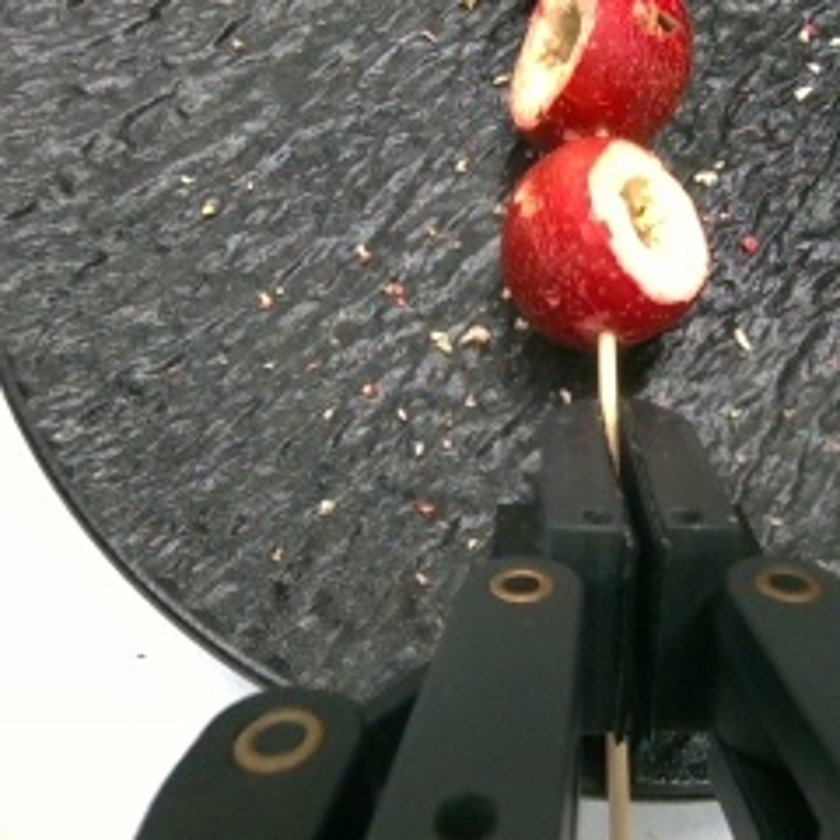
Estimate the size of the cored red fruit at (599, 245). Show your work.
Actual size ≈ 2.5 cm
Edges: (554, 154), (646, 339)
Size in pixels = √((646 − 554)² + (339 − 154)²) = 207 px
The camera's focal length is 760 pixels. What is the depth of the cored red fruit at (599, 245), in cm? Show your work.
Depth = focal length × actual size ÷ size in pixels = 760 × 2.5 ÷ 207 = 9.2 cm
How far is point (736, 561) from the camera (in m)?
0.074
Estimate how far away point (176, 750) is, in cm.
11.1
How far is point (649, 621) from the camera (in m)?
0.078
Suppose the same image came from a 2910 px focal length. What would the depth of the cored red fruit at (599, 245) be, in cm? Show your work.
Depth = focal length × actual size ÷ size in pixels = 2910 × 2.5 ÷ 207 = 35.1 cm
